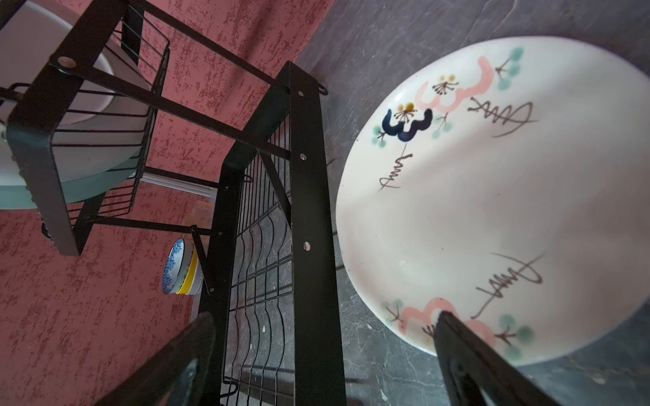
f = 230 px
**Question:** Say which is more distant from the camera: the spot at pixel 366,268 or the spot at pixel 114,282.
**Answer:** Farther: the spot at pixel 114,282

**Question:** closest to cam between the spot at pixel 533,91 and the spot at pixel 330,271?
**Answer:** It's the spot at pixel 533,91.

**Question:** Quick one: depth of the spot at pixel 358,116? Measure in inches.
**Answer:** Approximately 11.1 inches.

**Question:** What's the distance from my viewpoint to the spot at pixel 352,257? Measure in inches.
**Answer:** Roughly 8.1 inches from the viewpoint.

